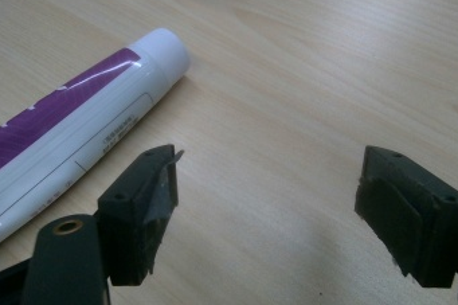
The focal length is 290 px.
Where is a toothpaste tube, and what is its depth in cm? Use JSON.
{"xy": [27, 161], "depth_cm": 11.7}
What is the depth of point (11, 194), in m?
0.114
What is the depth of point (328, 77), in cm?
17.3
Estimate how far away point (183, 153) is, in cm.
14.6
